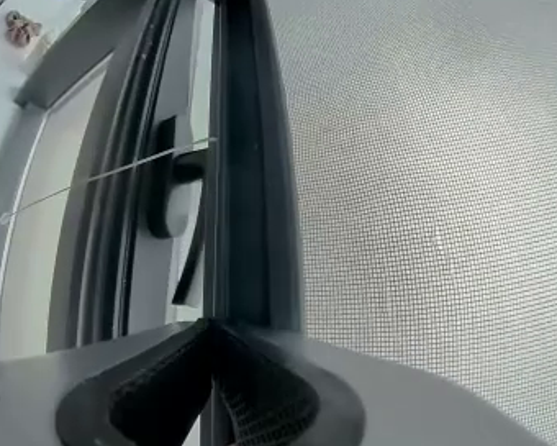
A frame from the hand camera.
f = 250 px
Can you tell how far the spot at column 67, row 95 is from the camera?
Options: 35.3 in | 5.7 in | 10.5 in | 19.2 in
19.2 in
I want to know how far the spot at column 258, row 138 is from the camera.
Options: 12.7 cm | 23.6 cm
12.7 cm
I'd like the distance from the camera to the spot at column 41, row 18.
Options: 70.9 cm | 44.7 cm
44.7 cm
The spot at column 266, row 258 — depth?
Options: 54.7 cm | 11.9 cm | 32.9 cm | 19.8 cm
11.9 cm
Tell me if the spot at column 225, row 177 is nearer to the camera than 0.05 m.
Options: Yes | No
No
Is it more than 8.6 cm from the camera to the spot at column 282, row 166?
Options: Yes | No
Yes
